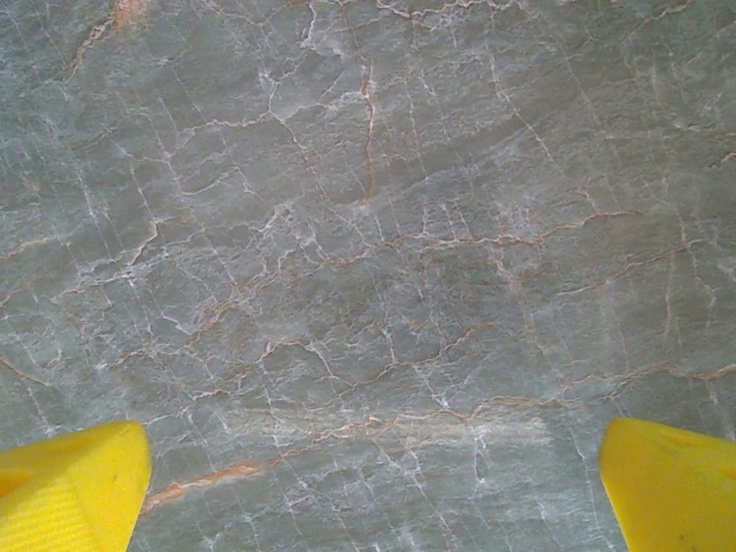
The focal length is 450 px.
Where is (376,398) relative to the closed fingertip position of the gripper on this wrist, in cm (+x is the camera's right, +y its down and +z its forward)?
(0.1, 0.9, 6.3)

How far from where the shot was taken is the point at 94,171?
0.522 feet

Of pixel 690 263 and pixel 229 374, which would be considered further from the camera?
pixel 229 374

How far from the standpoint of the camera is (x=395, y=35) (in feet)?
0.446

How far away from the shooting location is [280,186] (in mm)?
149

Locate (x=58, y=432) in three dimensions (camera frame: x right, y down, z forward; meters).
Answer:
(-0.127, 0.065, 0.180)

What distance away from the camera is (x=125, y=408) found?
6.82 inches

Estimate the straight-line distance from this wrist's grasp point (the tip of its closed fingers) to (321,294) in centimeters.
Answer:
6.8

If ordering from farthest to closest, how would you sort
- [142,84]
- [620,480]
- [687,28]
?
[142,84]
[687,28]
[620,480]

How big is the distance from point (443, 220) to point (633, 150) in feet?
0.192

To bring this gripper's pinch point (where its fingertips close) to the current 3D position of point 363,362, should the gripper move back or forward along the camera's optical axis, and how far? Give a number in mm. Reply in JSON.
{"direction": "forward", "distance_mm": 61}

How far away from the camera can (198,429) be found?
0.169 meters

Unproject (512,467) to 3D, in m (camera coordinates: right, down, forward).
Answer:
(0.048, 0.067, 0.153)

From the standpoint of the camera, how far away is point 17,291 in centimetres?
17.2

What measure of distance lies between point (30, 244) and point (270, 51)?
11.7 centimetres

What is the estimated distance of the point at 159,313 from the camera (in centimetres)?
16.4

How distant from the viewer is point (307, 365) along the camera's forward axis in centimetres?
15.8

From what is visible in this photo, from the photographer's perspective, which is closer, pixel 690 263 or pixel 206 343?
pixel 690 263

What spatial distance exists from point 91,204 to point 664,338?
0.199m

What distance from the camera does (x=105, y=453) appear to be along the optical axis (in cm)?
8.0

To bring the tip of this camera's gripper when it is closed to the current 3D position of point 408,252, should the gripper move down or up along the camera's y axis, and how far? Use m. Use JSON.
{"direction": "up", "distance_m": 0.042}

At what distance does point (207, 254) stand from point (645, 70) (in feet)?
0.487

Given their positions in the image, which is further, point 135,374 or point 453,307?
point 135,374

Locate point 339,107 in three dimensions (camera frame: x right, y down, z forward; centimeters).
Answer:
(-1.0, -5.2, 14.2)

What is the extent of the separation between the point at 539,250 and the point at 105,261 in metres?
0.153

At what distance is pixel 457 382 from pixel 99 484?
4.15 inches

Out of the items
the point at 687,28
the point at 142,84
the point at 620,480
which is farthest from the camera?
the point at 142,84
